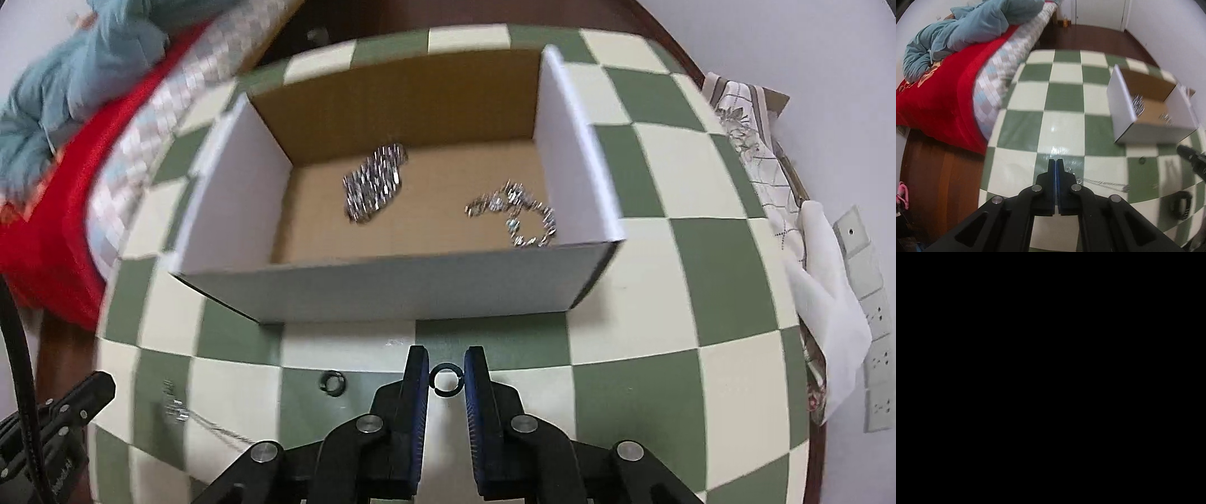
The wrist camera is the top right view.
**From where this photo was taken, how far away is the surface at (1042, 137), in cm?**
21.6 cm.

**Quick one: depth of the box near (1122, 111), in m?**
0.174 m.

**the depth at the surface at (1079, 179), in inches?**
7.0 in.

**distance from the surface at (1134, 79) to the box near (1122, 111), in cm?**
10.0 cm.

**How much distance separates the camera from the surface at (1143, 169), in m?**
0.171 m.

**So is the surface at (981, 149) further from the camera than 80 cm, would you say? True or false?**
False.

